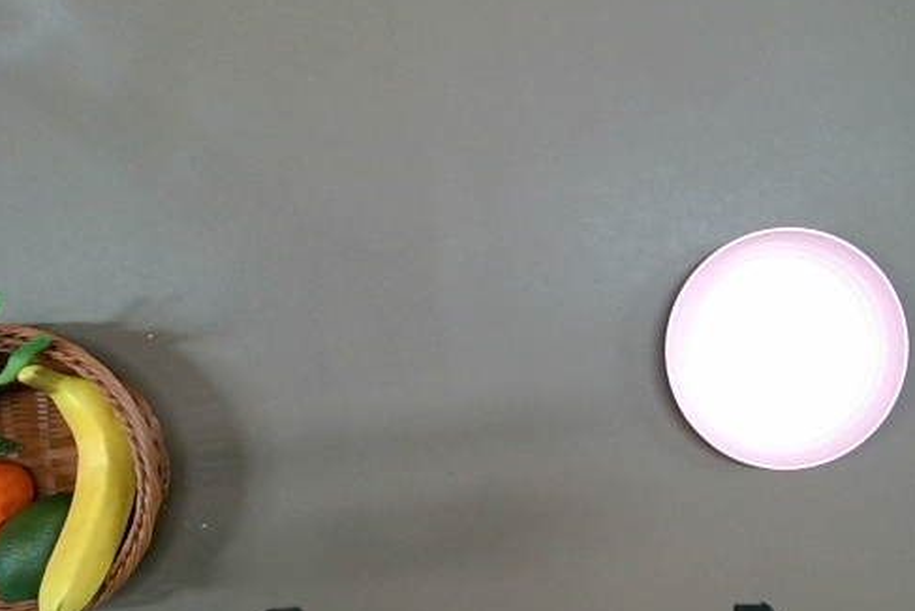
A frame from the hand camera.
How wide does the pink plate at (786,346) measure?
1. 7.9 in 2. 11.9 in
1. 7.9 in
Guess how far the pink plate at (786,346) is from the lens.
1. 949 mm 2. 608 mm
2. 608 mm
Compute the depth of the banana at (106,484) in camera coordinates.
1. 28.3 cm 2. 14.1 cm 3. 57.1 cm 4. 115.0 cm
3. 57.1 cm
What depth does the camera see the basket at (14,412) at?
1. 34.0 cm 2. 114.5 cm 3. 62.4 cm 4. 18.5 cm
3. 62.4 cm
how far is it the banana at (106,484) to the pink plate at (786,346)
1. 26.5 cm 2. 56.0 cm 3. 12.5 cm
2. 56.0 cm
